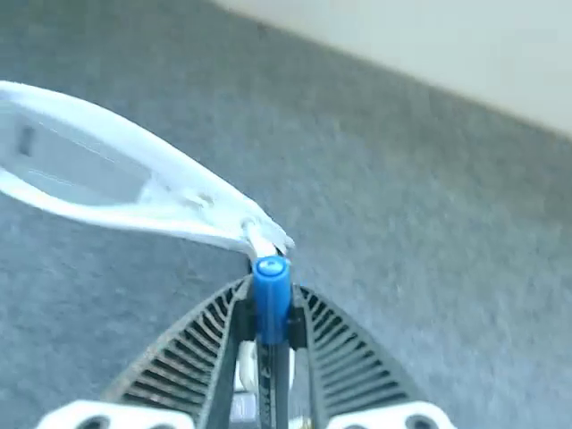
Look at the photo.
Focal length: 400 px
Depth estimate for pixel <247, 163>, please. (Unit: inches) Relative to the camera, pixel <247, 163> sits at a depth of 15.5 in.
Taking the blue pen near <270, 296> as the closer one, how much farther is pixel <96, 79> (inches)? The camera's distance to pixel <96, 79> is greater than its distance to the blue pen near <270, 296> by 12.3 in.
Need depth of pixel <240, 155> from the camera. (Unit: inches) Measured from the camera, pixel <240, 155> is 15.6 in away.
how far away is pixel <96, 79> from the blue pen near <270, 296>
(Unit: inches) The 3D distance between the blue pen near <270, 296> and pixel <96, 79> comes to 16.1 in.
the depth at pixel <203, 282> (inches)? Seen from the camera, pixel <203, 282> lies at a depth of 13.5 in.
